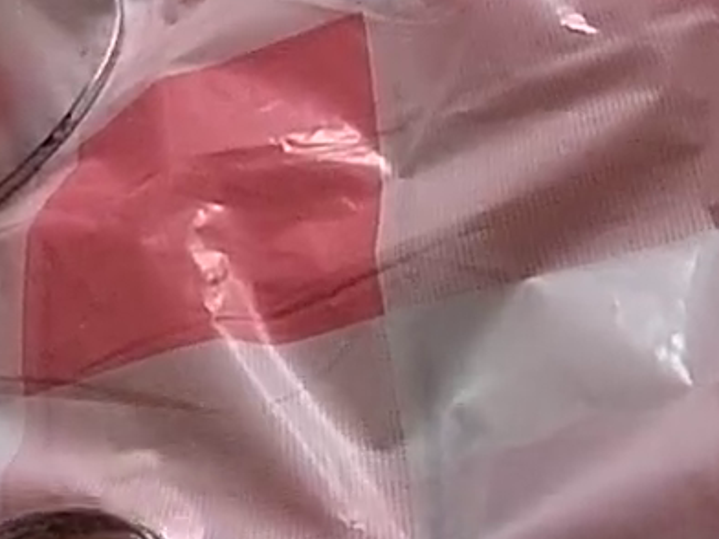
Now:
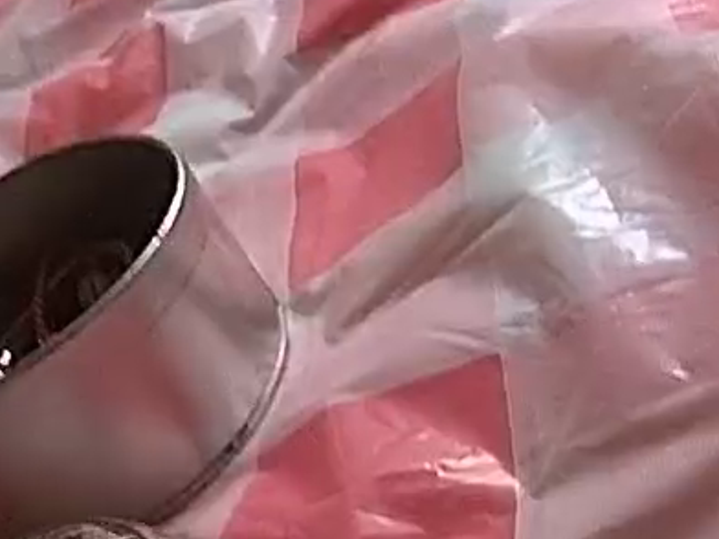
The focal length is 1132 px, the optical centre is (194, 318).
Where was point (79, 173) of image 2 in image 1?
out of view
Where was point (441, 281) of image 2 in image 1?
out of view
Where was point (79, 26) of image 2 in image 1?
out of view
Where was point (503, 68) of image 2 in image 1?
out of view
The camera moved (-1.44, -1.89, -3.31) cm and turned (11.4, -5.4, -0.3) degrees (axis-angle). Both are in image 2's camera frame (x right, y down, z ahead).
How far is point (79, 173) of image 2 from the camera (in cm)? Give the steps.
Same point in image 1: out of view, so can't triangulate
Depth ≈ 28.8 cm
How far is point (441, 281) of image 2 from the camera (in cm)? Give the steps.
Same point in image 1: out of view, so can't triangulate
Depth ≈ 22.6 cm
